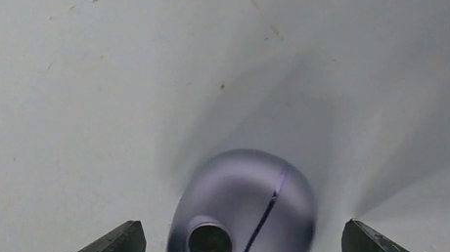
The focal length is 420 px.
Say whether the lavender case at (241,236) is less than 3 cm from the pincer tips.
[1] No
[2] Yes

[2] Yes

